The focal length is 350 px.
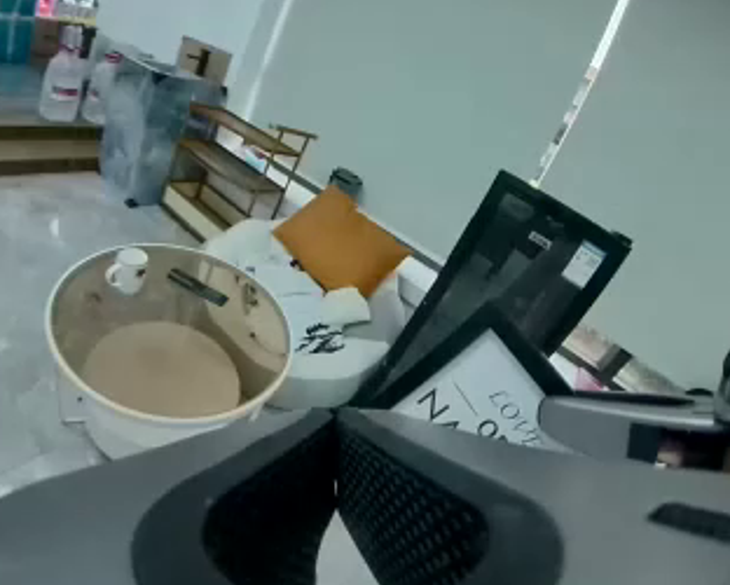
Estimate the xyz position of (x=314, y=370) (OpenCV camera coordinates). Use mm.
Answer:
(-169, 272, 1209)

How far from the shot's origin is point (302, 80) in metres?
1.85

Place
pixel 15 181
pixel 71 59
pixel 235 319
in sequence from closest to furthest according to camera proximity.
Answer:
1. pixel 235 319
2. pixel 15 181
3. pixel 71 59

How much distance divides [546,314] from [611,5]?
4.842 ft

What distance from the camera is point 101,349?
33.57 inches

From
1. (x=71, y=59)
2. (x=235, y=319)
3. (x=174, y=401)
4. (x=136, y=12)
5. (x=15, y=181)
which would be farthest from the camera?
(x=136, y=12)

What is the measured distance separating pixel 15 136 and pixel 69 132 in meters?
0.38

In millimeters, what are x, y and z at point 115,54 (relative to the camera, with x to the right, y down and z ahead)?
(-1733, -1632, 1762)

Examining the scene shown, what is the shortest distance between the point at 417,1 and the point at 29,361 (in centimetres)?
230.0

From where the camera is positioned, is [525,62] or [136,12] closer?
[525,62]

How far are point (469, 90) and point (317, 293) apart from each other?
121.7 cm

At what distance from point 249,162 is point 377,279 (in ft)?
4.04

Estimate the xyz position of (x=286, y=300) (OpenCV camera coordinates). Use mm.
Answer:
(-328, 38, 1467)

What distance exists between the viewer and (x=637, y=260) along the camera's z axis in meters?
1.44

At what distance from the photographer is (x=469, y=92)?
4.993ft

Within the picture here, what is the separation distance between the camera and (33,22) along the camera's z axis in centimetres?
188.2

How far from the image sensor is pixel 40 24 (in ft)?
6.48

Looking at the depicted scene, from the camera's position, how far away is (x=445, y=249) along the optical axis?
1818mm

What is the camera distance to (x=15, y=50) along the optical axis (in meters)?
1.89

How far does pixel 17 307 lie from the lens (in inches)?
37.35

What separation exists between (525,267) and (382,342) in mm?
645

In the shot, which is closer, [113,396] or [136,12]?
[113,396]

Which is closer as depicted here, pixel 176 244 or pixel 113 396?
pixel 113 396
